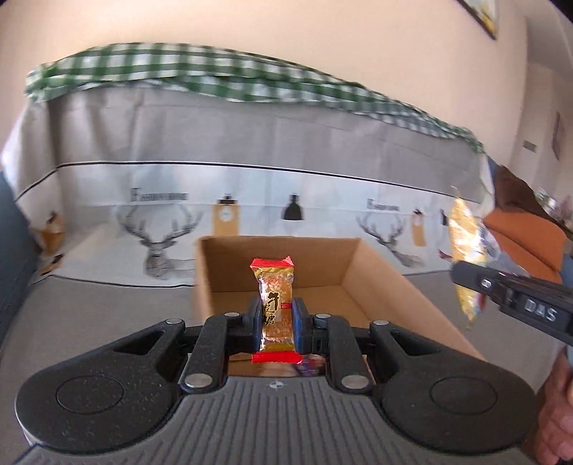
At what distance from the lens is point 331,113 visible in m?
0.634

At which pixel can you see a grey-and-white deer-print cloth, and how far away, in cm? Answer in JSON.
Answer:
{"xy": [161, 236], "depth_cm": 54.8}

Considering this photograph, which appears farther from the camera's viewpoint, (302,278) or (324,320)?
(302,278)

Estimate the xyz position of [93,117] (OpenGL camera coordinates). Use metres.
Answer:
(-0.388, 0.257, -0.416)

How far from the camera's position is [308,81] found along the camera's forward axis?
586mm

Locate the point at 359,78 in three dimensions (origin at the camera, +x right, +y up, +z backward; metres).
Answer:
(0.257, 0.511, -0.703)

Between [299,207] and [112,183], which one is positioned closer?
[112,183]

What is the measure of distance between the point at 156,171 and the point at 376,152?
1.952ft

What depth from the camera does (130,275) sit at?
0.431 metres

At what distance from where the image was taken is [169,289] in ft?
1.407

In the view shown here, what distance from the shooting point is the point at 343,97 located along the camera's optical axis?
0.623m

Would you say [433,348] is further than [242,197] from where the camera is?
No

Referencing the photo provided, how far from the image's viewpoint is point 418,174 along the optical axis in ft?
2.609

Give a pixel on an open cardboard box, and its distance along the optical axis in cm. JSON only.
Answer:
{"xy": [372, 265], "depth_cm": 42.6}

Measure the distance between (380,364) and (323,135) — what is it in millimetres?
651

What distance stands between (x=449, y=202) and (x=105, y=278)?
43.83 inches

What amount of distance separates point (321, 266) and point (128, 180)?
429mm

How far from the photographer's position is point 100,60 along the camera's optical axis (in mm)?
373

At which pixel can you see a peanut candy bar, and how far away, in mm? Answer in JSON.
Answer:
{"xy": [275, 290], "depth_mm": 149}

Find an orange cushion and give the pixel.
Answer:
(526, 236)

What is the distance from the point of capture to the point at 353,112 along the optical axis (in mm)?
649
